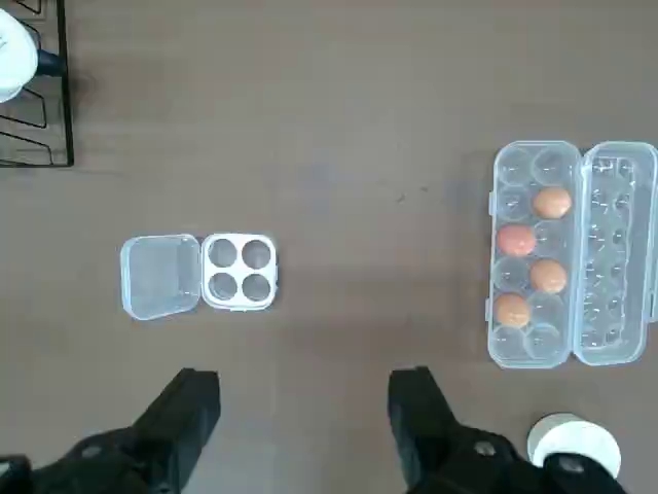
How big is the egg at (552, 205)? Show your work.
Physical size ≈ 4.0 cm
Opposite edges: (552, 187), (552, 218)
Size in pixels = 218 − 187 = 31 px
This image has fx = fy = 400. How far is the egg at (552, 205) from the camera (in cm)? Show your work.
Depth = focal length × physical size / size in pixels = 400 × 4.0 / 31 = 51.6 cm
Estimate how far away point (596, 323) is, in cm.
55.1
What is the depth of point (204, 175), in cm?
56.3
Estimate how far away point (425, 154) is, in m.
0.551
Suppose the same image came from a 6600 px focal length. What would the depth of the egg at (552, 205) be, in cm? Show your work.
Depth = focal length × physical size / size in pixels = 6600 × 4.0 / 31 = 851.6 cm
